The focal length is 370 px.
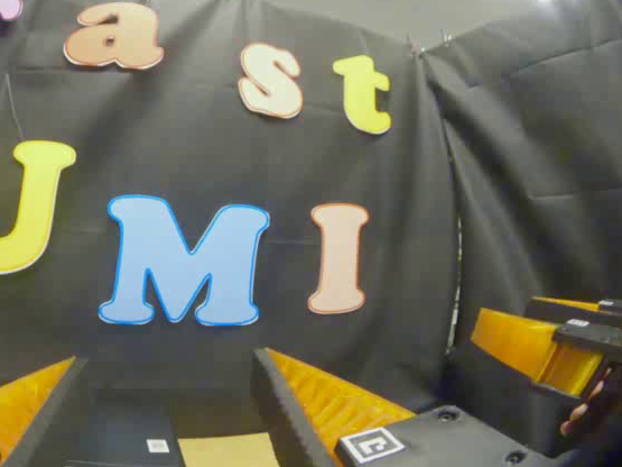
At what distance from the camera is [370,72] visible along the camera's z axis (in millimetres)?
1030

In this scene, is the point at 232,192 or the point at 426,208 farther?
the point at 426,208

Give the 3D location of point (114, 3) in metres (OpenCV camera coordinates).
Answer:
(-0.421, -0.655, 0.617)

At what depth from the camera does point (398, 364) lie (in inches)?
40.70

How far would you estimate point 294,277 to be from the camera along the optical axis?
871 millimetres

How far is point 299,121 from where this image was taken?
0.884 meters

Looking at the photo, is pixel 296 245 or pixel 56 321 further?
pixel 296 245

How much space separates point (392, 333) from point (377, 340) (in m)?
0.052

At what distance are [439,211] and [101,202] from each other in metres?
0.925

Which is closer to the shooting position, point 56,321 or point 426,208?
point 56,321

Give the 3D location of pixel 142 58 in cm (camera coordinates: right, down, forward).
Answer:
(-35.1, -45.6, 65.8)

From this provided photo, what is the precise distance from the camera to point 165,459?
16.50 inches

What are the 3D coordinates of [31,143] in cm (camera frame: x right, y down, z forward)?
(-54.9, -20.7, 53.6)

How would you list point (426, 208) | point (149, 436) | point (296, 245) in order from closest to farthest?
point (149, 436)
point (296, 245)
point (426, 208)

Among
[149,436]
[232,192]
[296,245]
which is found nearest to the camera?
[149,436]

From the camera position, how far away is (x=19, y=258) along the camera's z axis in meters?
0.527

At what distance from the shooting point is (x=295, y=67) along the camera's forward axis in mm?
887

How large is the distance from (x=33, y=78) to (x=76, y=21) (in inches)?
8.14

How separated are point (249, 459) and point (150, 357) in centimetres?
38.8

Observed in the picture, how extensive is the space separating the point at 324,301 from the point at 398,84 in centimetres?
79.8

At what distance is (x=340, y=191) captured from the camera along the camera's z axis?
0.942m

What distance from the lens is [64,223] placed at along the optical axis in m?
0.593

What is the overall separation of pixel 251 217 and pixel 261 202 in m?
0.047
